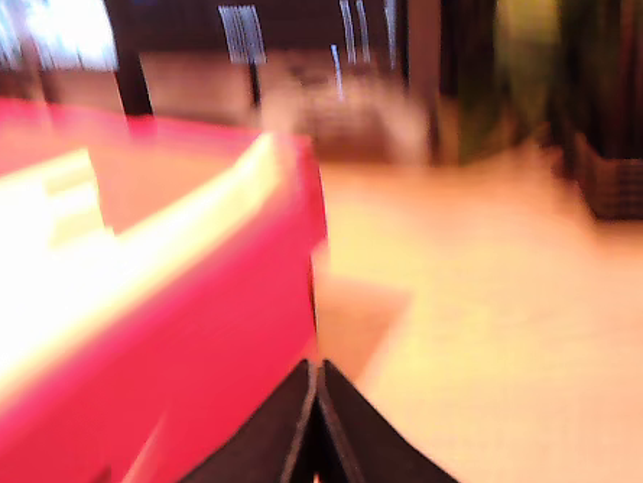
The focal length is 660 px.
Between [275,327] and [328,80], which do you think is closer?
[275,327]

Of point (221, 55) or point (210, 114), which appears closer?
point (221, 55)

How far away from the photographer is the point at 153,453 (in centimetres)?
22.9

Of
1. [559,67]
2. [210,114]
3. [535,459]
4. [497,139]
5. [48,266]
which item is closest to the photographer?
[48,266]

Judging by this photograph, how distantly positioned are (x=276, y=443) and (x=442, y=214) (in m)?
0.37

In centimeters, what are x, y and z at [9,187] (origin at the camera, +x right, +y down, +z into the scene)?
(-13.8, -2.4, 28.9)

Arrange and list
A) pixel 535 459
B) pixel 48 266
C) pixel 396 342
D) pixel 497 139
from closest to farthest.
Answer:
pixel 48 266 < pixel 535 459 < pixel 396 342 < pixel 497 139

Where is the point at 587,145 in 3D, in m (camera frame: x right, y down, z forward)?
(0.167, -0.060, 0.418)

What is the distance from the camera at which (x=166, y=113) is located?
64.8 centimetres

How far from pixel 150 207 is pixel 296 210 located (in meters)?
0.06

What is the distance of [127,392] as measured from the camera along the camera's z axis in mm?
209

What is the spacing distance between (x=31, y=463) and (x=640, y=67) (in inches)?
16.60

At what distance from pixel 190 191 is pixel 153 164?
0.04m

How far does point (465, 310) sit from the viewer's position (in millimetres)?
361

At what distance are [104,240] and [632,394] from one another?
0.772 ft

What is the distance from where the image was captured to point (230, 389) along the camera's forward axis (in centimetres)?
27.3

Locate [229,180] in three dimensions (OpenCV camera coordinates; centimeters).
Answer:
(-3.9, -2.6, 27.3)

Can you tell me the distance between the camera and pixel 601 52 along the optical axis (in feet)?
1.32

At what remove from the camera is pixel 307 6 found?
42.7 cm

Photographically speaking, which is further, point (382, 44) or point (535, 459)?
point (382, 44)

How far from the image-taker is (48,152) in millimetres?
319

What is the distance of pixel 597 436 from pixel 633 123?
0.26 metres

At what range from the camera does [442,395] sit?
1.009 ft
